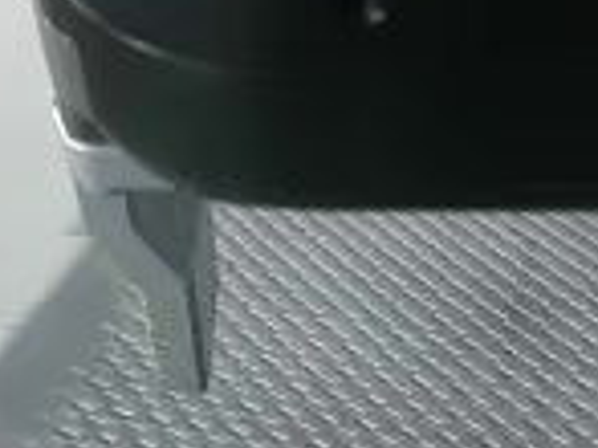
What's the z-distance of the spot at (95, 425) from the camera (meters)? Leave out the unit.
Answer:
0.601
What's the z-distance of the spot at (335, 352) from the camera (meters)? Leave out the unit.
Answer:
0.649
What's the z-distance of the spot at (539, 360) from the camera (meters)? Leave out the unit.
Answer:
0.641
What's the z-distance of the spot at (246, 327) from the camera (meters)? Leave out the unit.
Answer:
0.671
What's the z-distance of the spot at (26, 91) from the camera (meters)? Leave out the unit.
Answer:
1.656
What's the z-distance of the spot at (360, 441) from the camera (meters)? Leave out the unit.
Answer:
0.585
